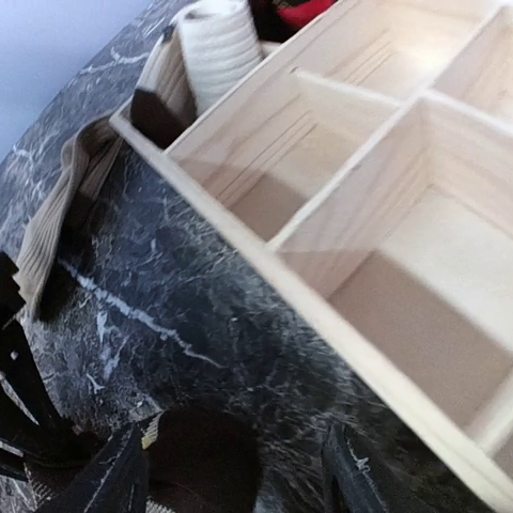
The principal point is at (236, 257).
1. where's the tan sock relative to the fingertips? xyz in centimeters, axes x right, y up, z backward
(-11.9, 13.7, -18.0)
